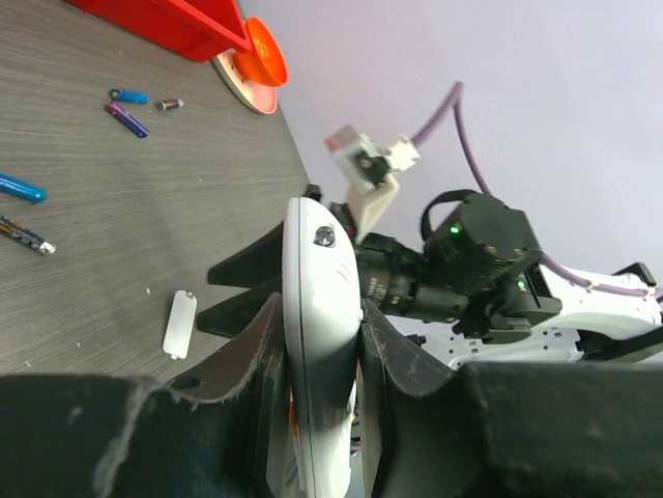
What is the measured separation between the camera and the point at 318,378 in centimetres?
10.2

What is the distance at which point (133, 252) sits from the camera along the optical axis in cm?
35.1

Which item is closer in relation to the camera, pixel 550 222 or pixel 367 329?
pixel 367 329

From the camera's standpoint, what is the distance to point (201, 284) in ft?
1.378

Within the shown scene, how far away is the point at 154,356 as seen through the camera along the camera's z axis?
0.335m

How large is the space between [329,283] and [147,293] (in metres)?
0.305

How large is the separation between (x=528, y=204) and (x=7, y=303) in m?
0.777

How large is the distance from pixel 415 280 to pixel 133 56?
1.264 feet

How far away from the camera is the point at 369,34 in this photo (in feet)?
2.546

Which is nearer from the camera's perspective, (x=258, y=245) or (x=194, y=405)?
(x=194, y=405)

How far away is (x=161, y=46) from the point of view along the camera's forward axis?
49.1cm

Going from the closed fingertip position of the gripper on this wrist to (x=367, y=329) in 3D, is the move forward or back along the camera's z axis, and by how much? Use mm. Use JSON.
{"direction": "back", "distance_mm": 44}

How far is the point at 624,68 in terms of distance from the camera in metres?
0.682

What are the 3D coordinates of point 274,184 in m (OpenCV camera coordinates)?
(-0.096, -0.110, 0.668)

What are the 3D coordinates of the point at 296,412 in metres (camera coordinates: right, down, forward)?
(-0.010, 0.045, 0.114)

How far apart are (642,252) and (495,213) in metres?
0.636

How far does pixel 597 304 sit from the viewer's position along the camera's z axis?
39.4 centimetres

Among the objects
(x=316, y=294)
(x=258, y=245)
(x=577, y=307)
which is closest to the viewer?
(x=316, y=294)

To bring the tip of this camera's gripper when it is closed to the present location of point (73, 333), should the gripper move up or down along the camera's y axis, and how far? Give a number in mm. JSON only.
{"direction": "down", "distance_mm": 39}

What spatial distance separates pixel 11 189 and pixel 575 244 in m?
0.828

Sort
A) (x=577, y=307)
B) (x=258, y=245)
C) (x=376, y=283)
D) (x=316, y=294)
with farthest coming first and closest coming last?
(x=577, y=307) > (x=258, y=245) > (x=376, y=283) > (x=316, y=294)

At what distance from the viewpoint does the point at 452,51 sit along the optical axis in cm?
74.4

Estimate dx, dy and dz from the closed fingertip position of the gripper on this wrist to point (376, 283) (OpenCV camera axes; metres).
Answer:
(0.036, 0.006, 0.153)

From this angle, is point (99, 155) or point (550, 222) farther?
point (550, 222)

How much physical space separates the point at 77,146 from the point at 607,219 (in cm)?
81.9

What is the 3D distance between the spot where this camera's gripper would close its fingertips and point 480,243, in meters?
0.151

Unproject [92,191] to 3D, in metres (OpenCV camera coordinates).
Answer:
(-0.198, -0.049, 0.334)
